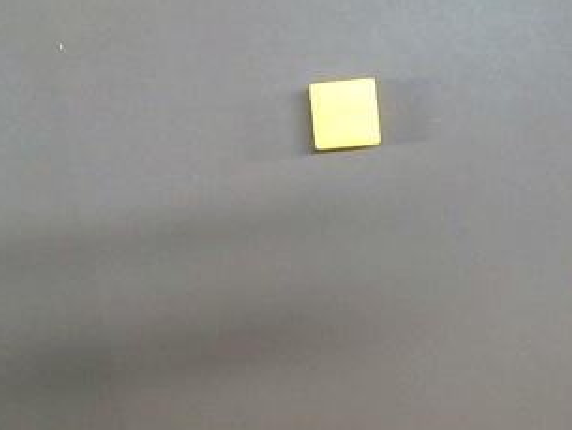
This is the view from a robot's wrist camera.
1. What's the z-distance of the spot at 190,64 from the camera?
60.7 centimetres.
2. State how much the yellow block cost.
Can't tell from the photo
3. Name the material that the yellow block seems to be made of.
Possibly plastic or painted wood
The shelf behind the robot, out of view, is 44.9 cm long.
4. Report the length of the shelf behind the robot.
The shelf behind the robot is 44.9 cm long.
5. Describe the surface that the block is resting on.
A plain, smooth-looking grey surface
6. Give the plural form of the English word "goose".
The plural of "goose" is "geese".
7. Along the viewing direction, how far away is the block at 346,115?
56.4 centimetres.
8. How long would a straight line from the block at 346,115 to the spot at 306,389 be?
24.7 centimetres.
